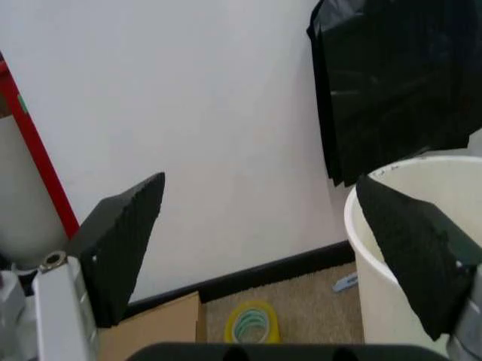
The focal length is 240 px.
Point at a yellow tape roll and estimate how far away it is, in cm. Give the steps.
Location: (253, 312)
Edges: (227, 321), (277, 321)
Span in the image = 277 - 227 = 50 px
Actual span ≈ 11.8 cm
Distance from the camera = focal length · actual span / span in the image = 240 · 11.8 / 50 = 56.6 cm
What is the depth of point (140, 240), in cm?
10.1
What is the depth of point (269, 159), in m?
0.57
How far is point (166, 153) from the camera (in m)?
0.56
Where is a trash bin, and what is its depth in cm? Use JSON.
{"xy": [447, 182], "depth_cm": 39.8}
